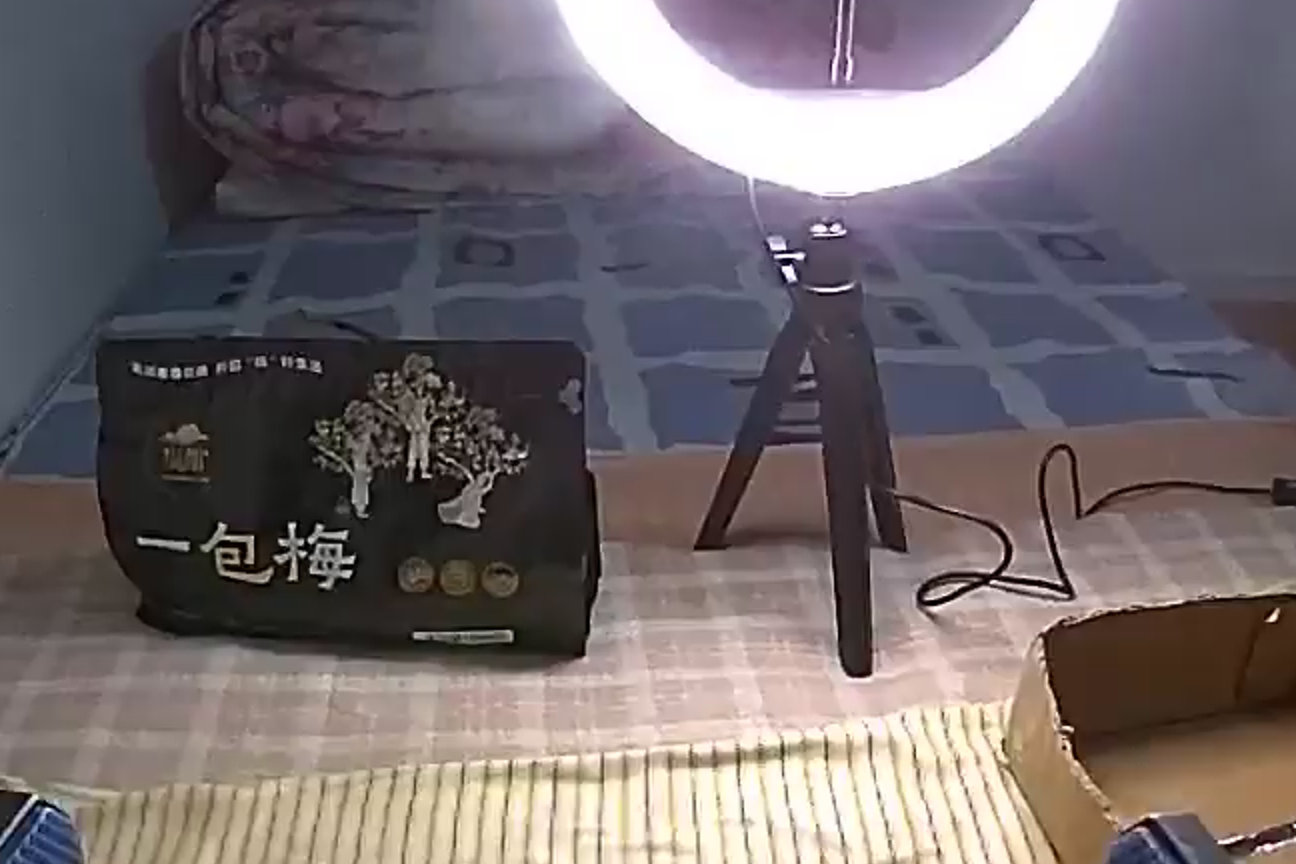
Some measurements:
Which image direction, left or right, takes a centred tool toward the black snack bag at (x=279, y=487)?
Left
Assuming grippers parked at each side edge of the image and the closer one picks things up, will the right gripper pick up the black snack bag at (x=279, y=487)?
No
